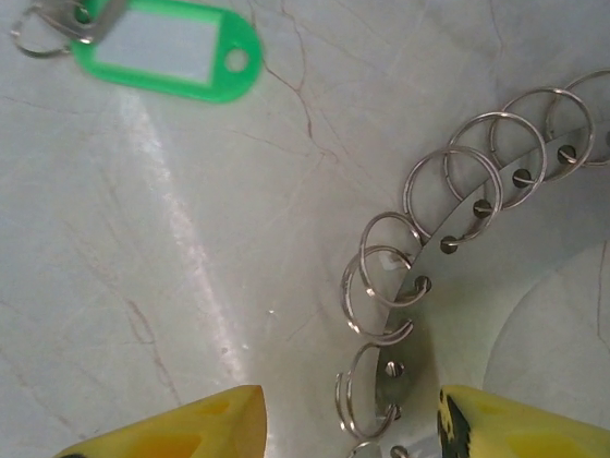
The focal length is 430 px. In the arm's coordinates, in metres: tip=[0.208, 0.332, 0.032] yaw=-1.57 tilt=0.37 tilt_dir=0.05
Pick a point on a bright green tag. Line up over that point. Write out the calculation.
Bright green tag: pixel (170, 46)
Spot straight below the gripper: (351, 371)
Error right in the image ≈ -0.044 m
Error up in the image ≈ 0.083 m
Image right, in the arm's axes = (cos(yaw), sin(yaw)) = (cos(-1.57), sin(-1.57)) = (0.001, -1.000)
Image up, in the arm's axes = (-sin(yaw), cos(yaw)) = (1.000, 0.001)
Move = error right × image right + error up × image up = -0.044 × (0.001, -1.000) + 0.083 × (1.000, 0.001) = (0.083, 0.044) m
New position = tip + move = (0.208, 0.332) + (0.083, 0.044) = (0.291, 0.376) m
Length of the move = √(0.083² + 0.044²) = 0.094 m
Lined up already (within 0.02 m)? 0.094 ≥ 0.02, so no
